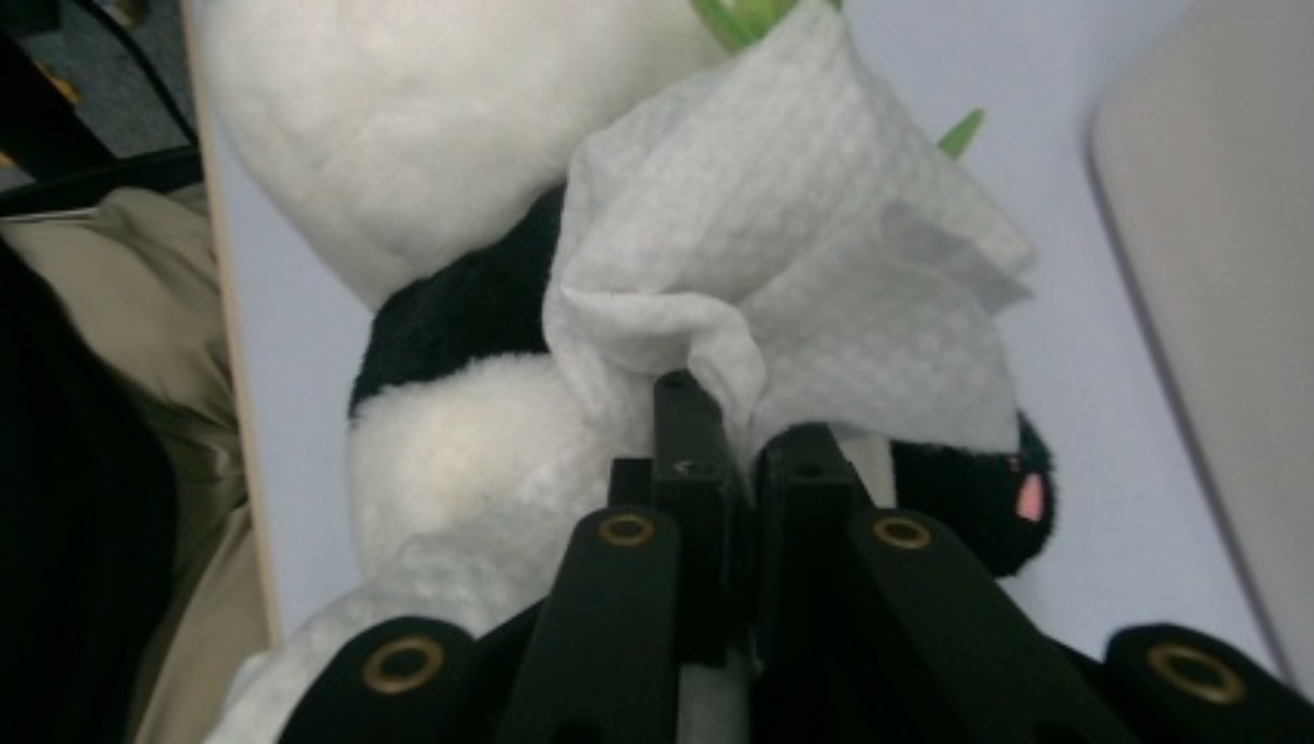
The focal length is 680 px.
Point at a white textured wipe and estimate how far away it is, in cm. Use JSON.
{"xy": [791, 255], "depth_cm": 10.1}
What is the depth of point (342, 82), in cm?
14.7
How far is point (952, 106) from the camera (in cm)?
25.6
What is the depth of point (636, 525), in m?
0.07
